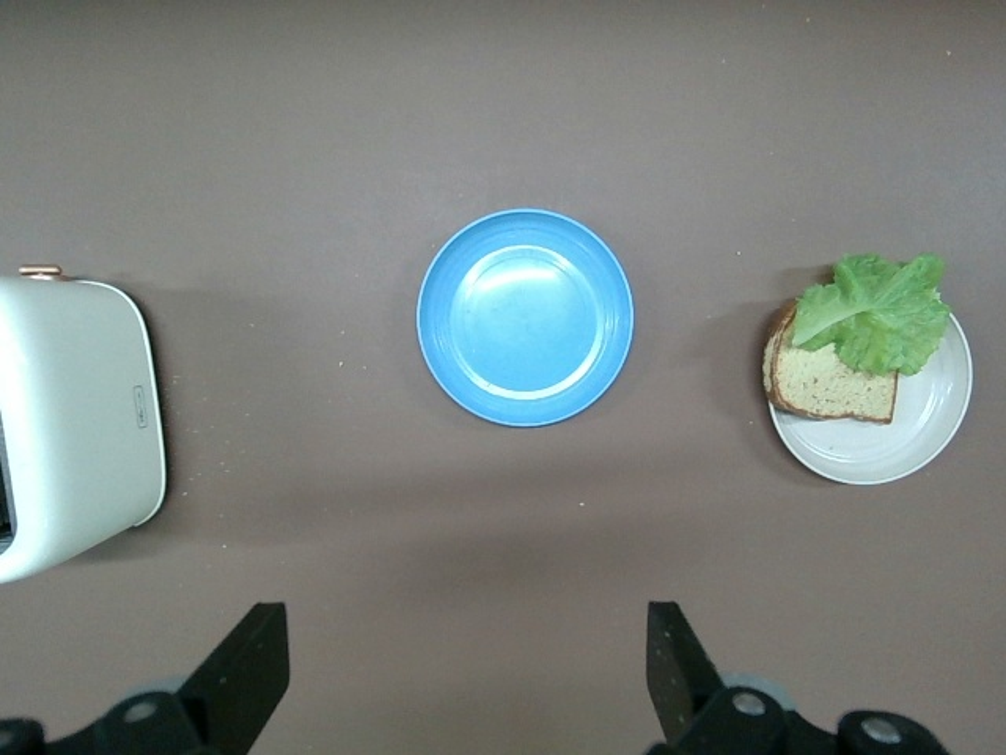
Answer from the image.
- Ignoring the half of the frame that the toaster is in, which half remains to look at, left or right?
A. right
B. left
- A. right
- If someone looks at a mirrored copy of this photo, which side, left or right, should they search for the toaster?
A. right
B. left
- A. right
